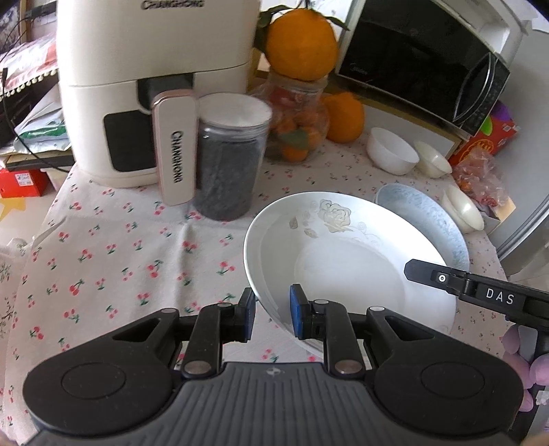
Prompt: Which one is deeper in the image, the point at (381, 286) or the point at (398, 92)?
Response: the point at (398, 92)

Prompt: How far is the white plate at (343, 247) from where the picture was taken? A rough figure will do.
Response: around 9 inches

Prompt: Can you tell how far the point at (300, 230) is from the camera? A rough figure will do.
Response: around 9 inches

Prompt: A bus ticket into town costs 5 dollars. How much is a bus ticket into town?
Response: A bus ticket into town costs 5 dollars.

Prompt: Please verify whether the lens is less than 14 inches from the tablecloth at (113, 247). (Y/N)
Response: Y

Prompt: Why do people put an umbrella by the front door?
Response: They keep it there so it's easy to grab on the way out when it rains.

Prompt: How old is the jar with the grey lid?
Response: I can't tell its age from a photo.

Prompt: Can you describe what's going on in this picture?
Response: A black gripper is at a big white dish on a table covered with a small red-patterned cloth, with bowls, a jar and a white appliance behind it.

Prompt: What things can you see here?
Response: I can see a black gripper, a large white oval dish, several bowls, a lidded jar, a white appliance, some orange round items and a patterned tablecloth.

